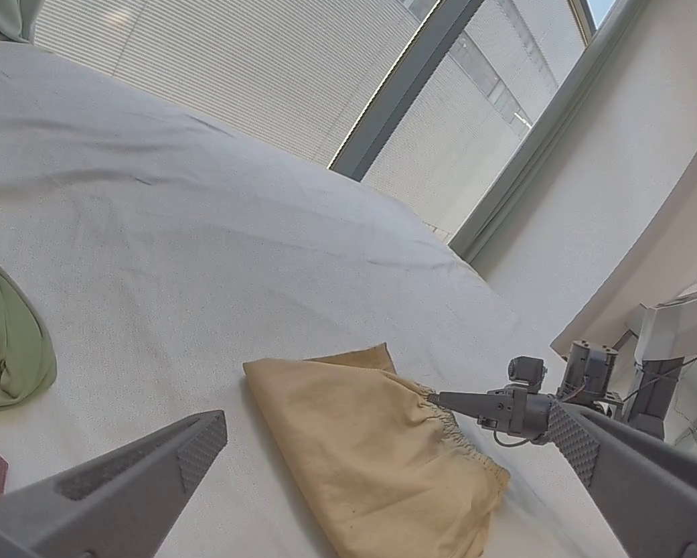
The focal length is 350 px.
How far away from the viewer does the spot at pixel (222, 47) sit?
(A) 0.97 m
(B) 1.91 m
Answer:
(A) 0.97 m
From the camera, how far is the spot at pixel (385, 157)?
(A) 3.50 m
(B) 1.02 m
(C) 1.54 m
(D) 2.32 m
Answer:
(C) 1.54 m
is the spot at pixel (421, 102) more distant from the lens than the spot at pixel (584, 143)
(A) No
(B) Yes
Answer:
(A) No
